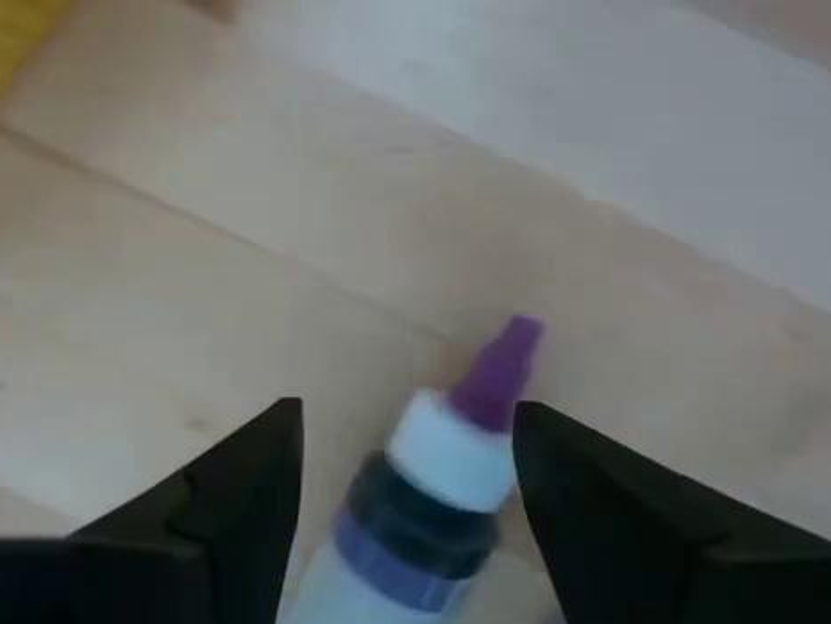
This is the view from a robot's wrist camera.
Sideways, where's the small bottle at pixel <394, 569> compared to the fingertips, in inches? 0.1 inches to the left to line up with the small bottle at pixel <394, 569>.
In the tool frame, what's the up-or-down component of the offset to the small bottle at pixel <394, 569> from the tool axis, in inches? 1.3 inches down.
